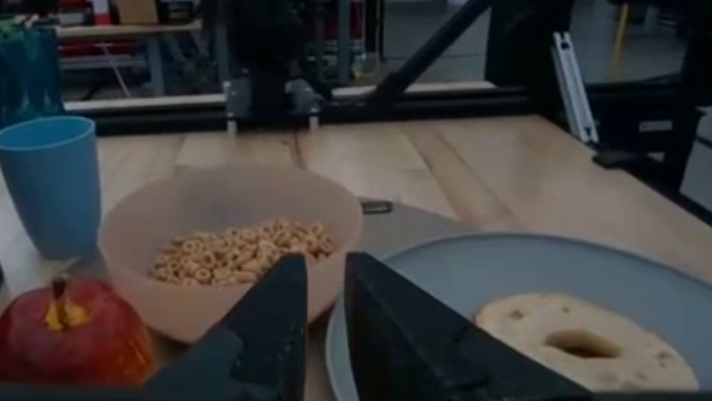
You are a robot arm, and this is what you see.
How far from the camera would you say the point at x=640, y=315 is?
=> 37.7 cm
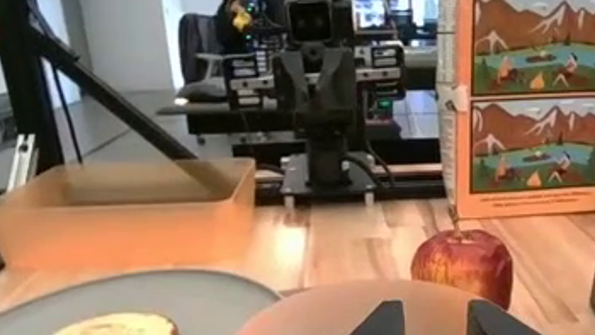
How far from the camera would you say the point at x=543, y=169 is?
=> 65.1 cm
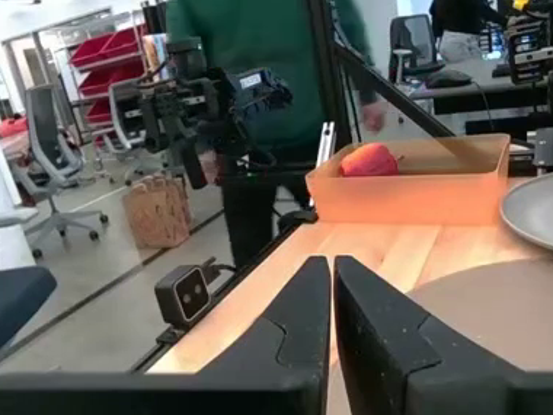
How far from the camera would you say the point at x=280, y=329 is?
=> 7.0 cm
